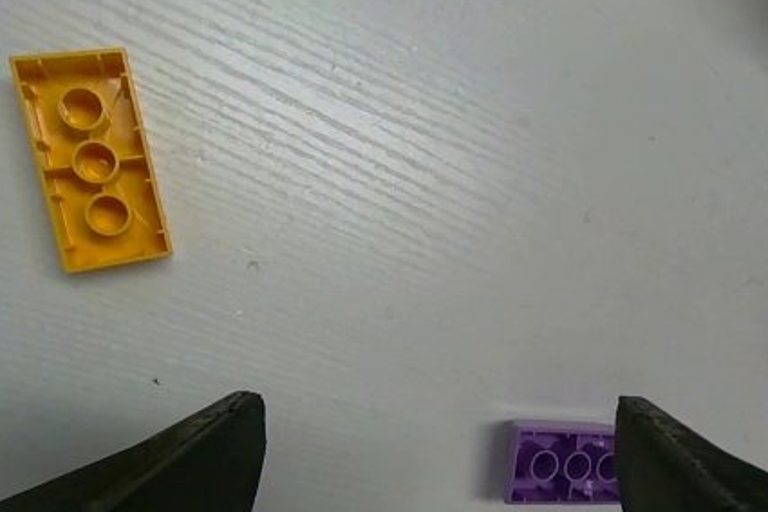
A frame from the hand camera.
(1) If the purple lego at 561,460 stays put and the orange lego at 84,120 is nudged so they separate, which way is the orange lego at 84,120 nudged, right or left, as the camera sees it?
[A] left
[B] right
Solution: A
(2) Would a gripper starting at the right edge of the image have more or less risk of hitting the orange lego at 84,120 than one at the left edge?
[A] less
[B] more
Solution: A
